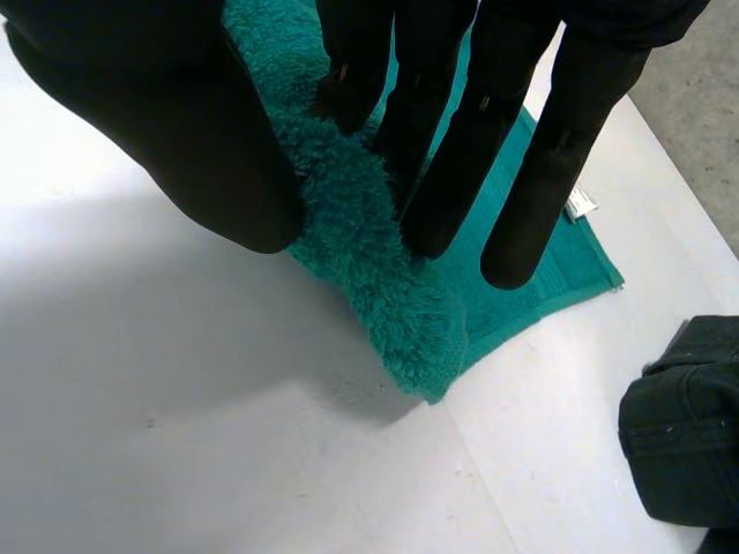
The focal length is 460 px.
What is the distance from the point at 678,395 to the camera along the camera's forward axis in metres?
0.219

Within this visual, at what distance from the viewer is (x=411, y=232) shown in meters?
0.135

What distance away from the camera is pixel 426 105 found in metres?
0.128

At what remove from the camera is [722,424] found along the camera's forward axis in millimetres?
199

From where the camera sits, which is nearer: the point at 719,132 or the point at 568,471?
the point at 568,471

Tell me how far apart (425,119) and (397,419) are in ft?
0.332

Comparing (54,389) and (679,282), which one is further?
(679,282)

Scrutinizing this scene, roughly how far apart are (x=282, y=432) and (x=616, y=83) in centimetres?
12.7

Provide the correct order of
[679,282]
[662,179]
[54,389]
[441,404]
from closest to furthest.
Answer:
1. [54,389]
2. [441,404]
3. [679,282]
4. [662,179]

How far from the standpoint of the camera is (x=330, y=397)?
0.150m

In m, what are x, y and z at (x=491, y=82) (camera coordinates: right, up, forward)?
(0.033, 0.050, 0.119)

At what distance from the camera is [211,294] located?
0.142 meters

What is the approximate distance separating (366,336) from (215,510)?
0.245 ft

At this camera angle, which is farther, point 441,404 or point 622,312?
point 622,312

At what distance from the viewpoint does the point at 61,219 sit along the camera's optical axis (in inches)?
5.07

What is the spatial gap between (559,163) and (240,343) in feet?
0.342

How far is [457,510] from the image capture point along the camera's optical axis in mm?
160

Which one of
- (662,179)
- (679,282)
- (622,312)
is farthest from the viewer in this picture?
(662,179)

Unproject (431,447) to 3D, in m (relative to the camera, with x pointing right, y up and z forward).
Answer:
(0.024, -0.063, 0.165)

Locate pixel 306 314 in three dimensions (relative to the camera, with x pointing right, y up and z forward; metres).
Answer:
(-0.020, -0.014, 0.157)

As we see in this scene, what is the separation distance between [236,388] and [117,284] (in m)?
0.045

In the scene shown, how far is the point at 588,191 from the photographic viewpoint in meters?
0.352

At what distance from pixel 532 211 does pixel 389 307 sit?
0.157 ft
